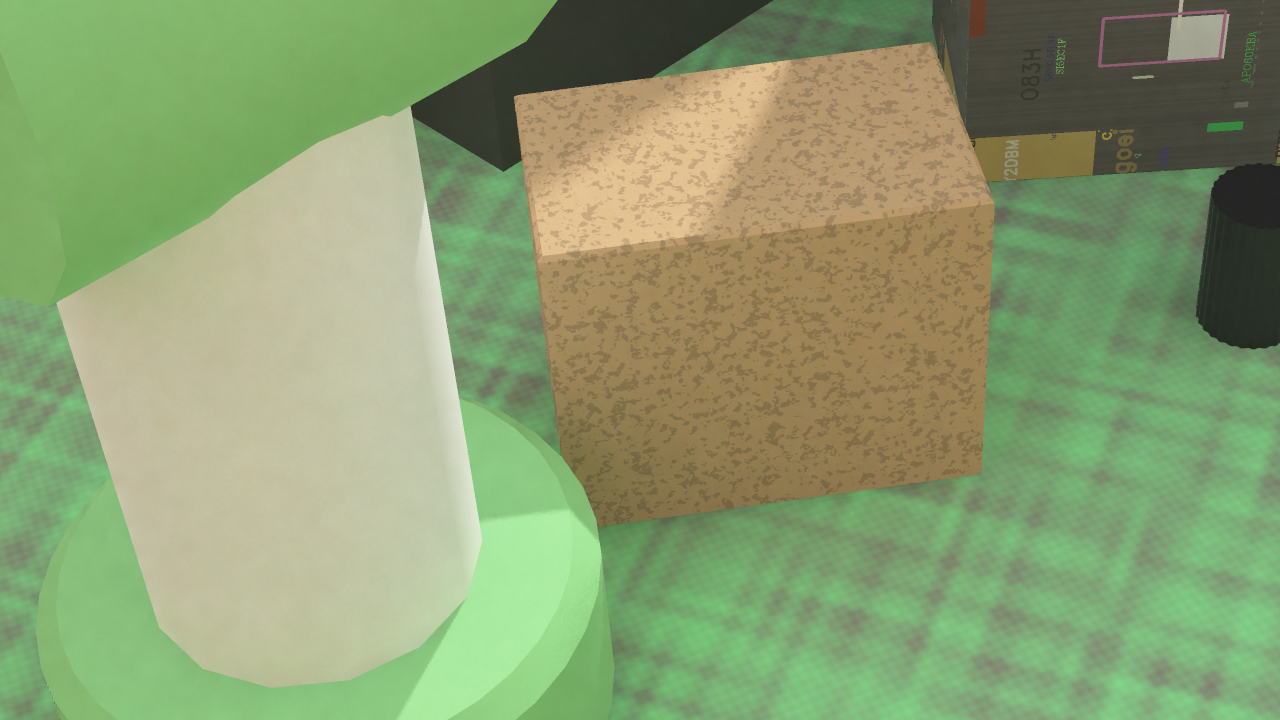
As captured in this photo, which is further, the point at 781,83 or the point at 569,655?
the point at 781,83

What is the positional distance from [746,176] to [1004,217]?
4.00 inches

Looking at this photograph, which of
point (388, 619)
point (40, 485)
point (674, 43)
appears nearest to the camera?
point (388, 619)

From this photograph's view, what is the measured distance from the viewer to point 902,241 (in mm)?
364

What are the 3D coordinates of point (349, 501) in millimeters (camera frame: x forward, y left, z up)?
(311, 39, -19)

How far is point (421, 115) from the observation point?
0.49m

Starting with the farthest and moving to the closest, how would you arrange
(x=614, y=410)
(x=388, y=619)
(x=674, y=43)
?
1. (x=674, y=43)
2. (x=614, y=410)
3. (x=388, y=619)

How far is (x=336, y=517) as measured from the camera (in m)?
0.31

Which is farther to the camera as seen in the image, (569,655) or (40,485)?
(40,485)

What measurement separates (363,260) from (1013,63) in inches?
7.53

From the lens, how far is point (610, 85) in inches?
15.34

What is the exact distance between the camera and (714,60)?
1.641 ft

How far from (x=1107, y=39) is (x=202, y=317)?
218 mm

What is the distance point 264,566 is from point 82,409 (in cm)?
12.9

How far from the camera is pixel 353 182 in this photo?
0.28 m

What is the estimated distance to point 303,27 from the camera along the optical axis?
0.832 feet

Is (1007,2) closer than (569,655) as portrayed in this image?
No

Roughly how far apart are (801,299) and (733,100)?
0.125 feet

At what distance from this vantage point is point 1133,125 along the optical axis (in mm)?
453

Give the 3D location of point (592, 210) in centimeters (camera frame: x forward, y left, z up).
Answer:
(36.5, 0.8, 2.4)

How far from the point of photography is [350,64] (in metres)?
0.26

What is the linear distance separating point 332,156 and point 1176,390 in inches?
7.67

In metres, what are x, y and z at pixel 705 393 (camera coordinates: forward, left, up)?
(0.381, -0.011, -0.006)
